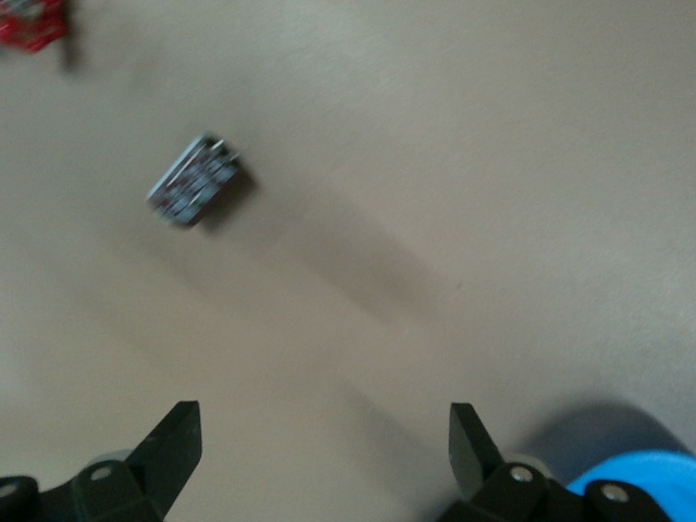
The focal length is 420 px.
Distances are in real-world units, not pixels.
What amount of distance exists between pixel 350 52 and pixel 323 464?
0.24 metres

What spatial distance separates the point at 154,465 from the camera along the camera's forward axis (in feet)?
0.38

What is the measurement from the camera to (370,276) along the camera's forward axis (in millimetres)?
232

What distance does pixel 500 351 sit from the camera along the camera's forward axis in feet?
0.73

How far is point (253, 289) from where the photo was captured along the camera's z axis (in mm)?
250

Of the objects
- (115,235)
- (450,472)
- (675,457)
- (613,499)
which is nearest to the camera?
(613,499)

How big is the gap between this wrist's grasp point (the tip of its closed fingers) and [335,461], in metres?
0.11

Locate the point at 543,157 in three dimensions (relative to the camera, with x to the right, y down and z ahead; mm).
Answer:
(93, -52, 202)

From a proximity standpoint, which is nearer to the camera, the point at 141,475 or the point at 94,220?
the point at 141,475

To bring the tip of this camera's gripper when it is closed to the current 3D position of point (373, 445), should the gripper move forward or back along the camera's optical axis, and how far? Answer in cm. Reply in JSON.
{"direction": "forward", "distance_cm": 8.6}

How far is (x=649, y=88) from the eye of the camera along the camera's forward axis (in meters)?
0.19

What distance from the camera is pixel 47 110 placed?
260 millimetres

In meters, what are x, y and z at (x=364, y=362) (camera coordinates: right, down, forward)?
(0.008, 0.056, 0.242)

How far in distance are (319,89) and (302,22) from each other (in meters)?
0.04

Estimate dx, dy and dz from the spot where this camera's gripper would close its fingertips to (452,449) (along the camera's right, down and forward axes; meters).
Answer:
(0.045, 0.001, -0.019)

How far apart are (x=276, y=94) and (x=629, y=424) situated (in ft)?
0.83

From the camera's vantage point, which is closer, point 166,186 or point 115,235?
point 166,186

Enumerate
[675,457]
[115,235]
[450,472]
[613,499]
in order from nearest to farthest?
1. [613,499]
2. [675,457]
3. [450,472]
4. [115,235]

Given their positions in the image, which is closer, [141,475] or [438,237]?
[141,475]

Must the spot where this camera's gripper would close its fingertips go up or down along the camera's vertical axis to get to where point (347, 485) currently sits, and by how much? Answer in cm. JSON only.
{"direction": "down", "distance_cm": 7.4}

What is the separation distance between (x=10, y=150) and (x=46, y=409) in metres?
0.18

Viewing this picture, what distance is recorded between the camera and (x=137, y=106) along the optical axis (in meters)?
0.25

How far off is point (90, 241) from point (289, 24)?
7.19 inches

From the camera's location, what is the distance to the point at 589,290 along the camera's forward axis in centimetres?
20.8

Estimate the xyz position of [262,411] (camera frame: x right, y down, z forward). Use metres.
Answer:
(-0.056, 0.091, 0.263)

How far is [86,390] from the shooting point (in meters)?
0.29

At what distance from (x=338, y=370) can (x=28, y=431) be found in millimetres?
251
